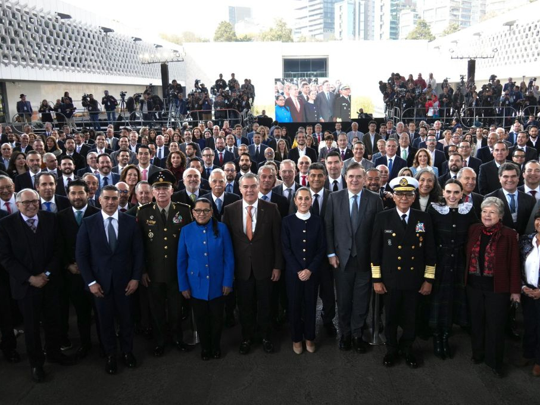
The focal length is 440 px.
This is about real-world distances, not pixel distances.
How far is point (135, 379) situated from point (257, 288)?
4.81 ft

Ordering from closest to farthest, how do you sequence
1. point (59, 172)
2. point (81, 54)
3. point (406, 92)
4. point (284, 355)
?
point (284, 355), point (59, 172), point (406, 92), point (81, 54)

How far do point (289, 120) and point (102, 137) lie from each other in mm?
11563

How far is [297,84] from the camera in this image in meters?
20.9

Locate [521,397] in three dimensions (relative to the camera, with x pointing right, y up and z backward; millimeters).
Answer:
(2247, -1740, -3795)

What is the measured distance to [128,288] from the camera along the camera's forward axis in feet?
14.8

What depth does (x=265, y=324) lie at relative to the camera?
4.81 meters

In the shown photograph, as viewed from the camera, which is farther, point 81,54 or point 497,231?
point 81,54

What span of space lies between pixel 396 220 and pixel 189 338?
2.74 metres

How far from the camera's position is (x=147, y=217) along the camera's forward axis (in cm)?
467

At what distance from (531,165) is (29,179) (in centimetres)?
724

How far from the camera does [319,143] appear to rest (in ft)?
37.5

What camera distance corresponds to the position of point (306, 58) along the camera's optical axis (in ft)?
125

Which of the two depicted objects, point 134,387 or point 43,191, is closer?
point 134,387

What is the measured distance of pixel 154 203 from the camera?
4805 millimetres

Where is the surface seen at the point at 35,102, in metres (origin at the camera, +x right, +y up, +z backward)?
(-12.66, 5.40, -24.59)

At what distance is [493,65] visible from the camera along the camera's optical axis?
33878 millimetres

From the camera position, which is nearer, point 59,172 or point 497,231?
point 497,231

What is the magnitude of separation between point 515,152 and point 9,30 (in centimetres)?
2285

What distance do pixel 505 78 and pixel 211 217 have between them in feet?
117

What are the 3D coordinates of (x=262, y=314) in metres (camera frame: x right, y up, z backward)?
(-0.08, -1.22, -4.79)

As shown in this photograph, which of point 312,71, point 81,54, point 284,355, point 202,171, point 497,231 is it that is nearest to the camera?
point 497,231

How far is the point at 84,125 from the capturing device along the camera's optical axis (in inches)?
716
